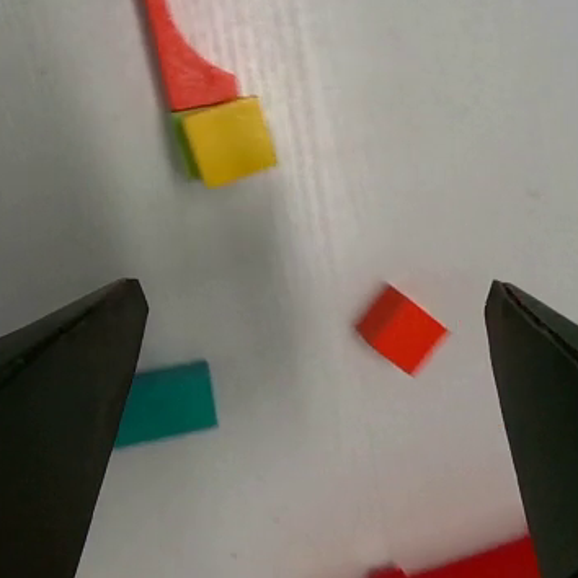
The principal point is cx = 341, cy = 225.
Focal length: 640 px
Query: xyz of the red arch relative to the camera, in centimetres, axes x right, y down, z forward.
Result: (-5.4, -5.0, 22.2)
